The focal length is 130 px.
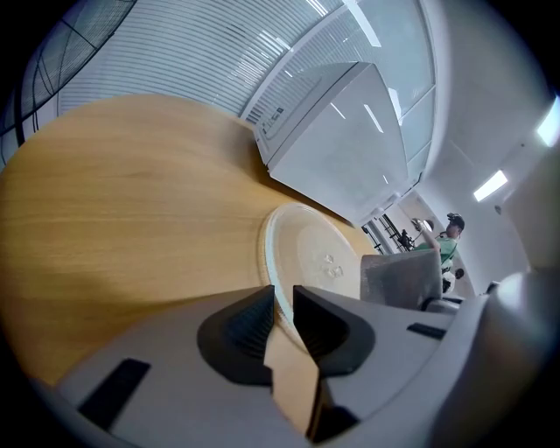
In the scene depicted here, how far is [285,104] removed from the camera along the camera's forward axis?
0.743 feet

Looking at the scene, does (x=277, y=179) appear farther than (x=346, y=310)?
Yes

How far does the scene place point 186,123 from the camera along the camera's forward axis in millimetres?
201

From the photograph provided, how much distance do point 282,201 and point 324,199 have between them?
0.379 feet

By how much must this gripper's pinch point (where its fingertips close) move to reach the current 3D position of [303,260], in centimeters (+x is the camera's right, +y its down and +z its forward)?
(1.9, -0.9, 4.6)

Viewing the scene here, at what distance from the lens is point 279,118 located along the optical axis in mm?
231

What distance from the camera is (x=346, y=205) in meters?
0.335

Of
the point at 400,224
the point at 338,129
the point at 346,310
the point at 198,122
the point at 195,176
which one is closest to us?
the point at 346,310

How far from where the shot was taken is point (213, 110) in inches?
13.91

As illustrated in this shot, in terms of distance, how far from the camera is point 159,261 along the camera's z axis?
0.238 ft

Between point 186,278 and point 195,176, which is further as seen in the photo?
point 195,176

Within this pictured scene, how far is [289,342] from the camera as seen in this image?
102mm

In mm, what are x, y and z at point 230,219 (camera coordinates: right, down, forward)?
(-55, -5, 138)

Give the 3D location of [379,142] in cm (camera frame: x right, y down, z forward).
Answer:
(18.8, -15.6, 19.4)

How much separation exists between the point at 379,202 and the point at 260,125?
430 millimetres

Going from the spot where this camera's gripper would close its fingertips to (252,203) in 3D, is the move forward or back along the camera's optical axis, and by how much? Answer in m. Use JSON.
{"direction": "forward", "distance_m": 0.068}

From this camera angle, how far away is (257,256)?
5.15 inches

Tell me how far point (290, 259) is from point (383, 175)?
319mm

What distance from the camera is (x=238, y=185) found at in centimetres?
18.3

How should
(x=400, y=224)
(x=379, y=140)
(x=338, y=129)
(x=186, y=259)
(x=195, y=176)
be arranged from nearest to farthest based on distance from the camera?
(x=186, y=259), (x=195, y=176), (x=338, y=129), (x=379, y=140), (x=400, y=224)

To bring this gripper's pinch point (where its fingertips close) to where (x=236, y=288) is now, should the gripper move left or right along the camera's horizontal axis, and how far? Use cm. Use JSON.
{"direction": "left", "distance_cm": 4.4}

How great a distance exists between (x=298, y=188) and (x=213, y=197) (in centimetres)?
16.0

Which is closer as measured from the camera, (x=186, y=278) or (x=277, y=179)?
(x=186, y=278)

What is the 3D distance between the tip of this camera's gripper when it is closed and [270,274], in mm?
27

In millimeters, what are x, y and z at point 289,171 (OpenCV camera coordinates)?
(14, -89, 212)

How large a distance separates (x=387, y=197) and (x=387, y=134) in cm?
24.2

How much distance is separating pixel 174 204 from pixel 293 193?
22.4 cm
